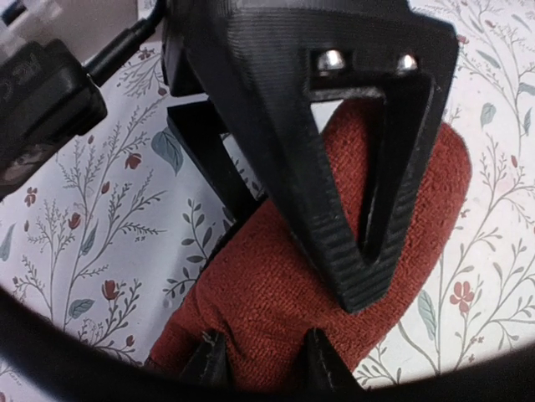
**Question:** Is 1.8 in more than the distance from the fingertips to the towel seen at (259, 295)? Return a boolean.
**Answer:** True

